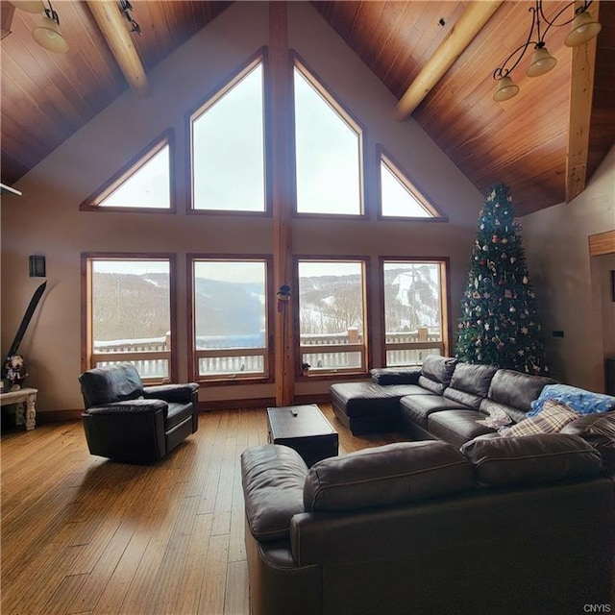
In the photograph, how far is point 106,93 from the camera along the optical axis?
189 inches

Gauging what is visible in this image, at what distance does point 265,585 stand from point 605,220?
18.6 ft

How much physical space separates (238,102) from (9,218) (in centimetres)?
381

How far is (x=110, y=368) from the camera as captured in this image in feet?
11.9

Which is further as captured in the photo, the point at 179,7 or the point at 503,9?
the point at 179,7

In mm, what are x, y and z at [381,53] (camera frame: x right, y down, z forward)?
(1173, -4057, 5348)

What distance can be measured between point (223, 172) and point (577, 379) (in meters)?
6.25

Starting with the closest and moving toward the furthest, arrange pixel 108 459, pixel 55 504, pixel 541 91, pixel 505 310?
pixel 55 504, pixel 108 459, pixel 541 91, pixel 505 310

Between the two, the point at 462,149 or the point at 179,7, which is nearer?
the point at 179,7

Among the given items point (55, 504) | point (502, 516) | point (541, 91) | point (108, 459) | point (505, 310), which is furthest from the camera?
point (505, 310)

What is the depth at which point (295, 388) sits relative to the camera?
542cm

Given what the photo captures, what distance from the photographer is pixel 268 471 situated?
165 centimetres

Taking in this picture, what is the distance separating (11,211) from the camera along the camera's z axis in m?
4.71

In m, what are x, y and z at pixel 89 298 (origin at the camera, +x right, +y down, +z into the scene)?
(-3.23, -0.14, 4.98)

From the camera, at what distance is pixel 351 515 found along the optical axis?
1.19 metres

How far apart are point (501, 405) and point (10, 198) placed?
6724 millimetres

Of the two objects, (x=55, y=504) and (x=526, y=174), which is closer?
(x=55, y=504)

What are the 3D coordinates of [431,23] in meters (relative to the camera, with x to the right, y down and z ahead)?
(1.63, -3.71, 4.38)

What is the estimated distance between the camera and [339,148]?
5754 millimetres

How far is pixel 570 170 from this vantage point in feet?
14.8

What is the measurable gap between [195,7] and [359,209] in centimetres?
380

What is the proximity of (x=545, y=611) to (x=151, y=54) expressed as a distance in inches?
272

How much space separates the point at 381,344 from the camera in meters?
5.68
